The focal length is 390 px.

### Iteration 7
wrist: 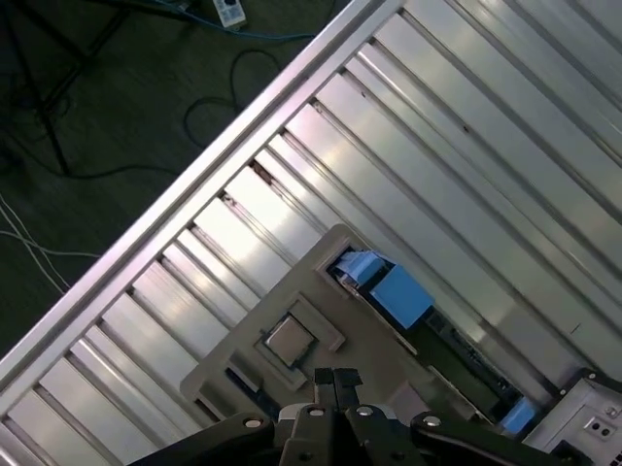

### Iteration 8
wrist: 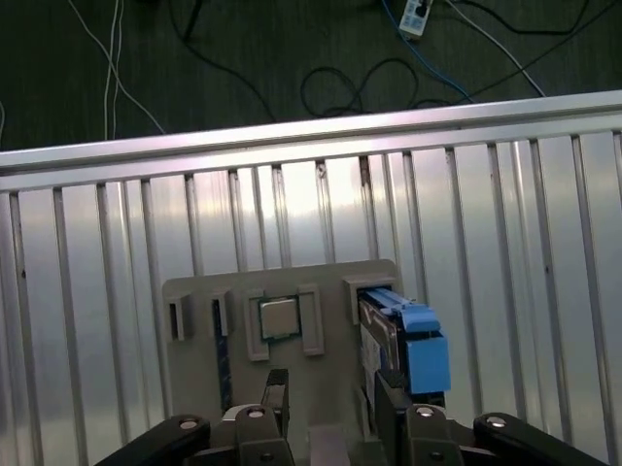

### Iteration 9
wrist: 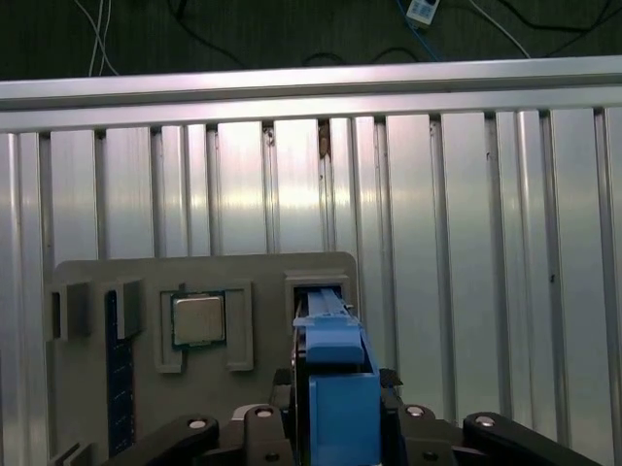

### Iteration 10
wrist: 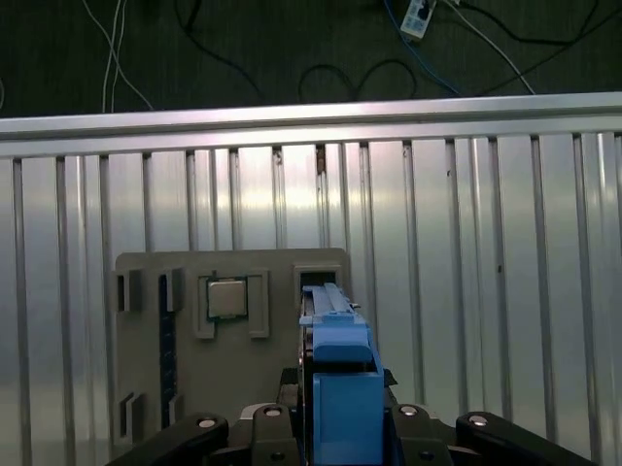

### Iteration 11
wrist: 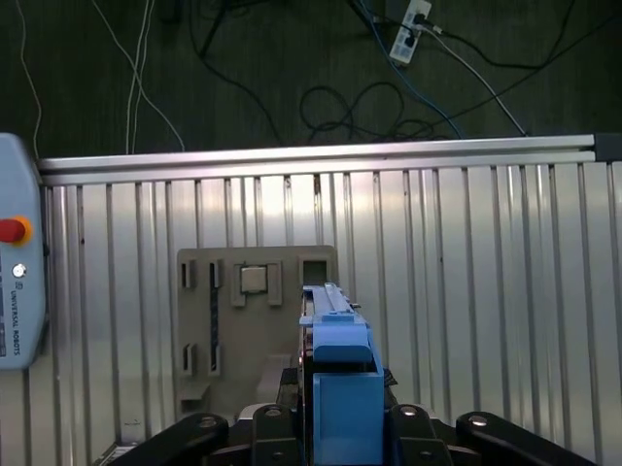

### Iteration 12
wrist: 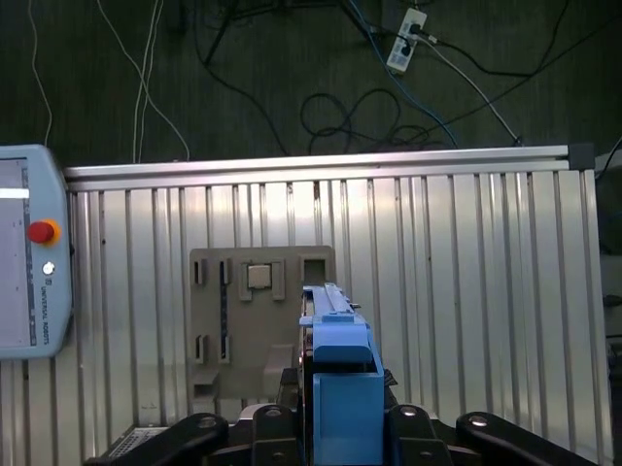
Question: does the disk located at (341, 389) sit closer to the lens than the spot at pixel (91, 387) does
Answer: yep

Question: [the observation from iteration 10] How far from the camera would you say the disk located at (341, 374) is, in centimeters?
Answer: Somewhere near 12 cm.

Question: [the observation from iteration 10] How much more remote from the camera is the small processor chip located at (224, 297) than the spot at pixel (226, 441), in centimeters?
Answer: That's about 23 cm.

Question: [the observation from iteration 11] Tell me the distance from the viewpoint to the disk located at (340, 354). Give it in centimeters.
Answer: I'd estimate 12 cm.

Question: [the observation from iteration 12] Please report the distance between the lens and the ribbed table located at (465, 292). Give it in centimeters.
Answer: I'd estimate 57 cm.

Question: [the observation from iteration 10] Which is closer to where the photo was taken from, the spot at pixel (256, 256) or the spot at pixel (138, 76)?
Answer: the spot at pixel (256, 256)

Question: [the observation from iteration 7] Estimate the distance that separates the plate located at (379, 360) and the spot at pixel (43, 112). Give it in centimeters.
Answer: It's about 118 cm.

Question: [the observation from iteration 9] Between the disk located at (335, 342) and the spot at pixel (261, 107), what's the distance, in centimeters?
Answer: Around 20 cm.

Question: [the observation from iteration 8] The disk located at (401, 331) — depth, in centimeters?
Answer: About 19 cm.

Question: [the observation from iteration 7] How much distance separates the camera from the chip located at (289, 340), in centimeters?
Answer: 33 cm, roughly.

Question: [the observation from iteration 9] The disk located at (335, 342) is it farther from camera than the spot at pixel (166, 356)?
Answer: nope

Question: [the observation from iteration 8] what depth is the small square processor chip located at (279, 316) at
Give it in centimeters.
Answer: Roughly 33 cm.

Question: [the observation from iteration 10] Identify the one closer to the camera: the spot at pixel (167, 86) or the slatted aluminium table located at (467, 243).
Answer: the slatted aluminium table located at (467, 243)

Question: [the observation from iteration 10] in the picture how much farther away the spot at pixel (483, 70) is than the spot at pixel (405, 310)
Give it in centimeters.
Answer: Roughly 86 cm.

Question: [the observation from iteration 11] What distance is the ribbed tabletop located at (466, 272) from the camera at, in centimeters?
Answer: The camera is 52 cm from the ribbed tabletop located at (466, 272).

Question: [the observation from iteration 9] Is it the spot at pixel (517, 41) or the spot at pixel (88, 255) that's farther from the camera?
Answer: I'd go with the spot at pixel (517, 41).

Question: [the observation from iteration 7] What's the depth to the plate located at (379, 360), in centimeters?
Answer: About 34 cm from the camera.

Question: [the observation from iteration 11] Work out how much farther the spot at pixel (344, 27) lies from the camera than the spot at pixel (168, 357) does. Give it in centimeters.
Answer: It's 86 cm farther away.

